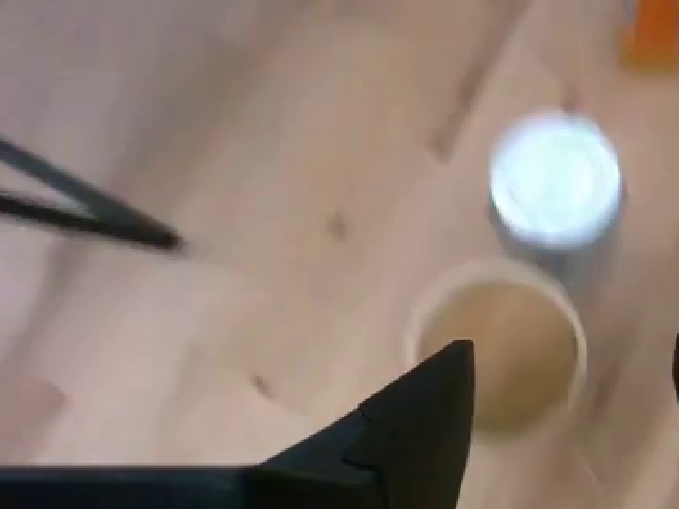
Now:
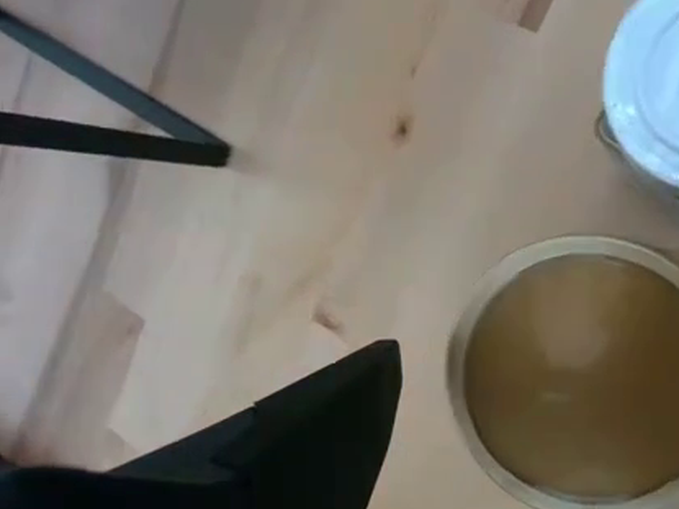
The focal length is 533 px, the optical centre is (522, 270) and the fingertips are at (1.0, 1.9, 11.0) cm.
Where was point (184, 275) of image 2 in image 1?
[121, 351]
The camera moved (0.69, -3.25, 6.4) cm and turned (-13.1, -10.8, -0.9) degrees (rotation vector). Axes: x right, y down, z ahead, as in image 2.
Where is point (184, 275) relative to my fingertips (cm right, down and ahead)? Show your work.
Match in image 1: (121, 351)
Lens distortion: small
Corrected for the turn = (121, 351) rotated by (13.1, 10.8, 0.9) degrees = (262, 221)
Parallax in x = 262 − 184 = 78 px
Pixels from centre = 262 − 522 = -260 px
Depth = (focal length × move right − pixels from centre × move ahead) ÷ parallax = (533 × 0.69 − (-260) × 6.4) ÷ 78 = (367.77 − (-1664)) ÷ 78 = 2031.77 ÷ 78 = 26.0 cm
Right of the camera ≈ -16.7 cm
Down from the camera ≈ 0.2 cm
From the fingertips = (right, down, depth) − fingertips = (-16.7, 0.2, 26.0) − (1.0, 1.9, 11.0) = (-17.7, -1.7, 15.0) cm
Between the fingers? no
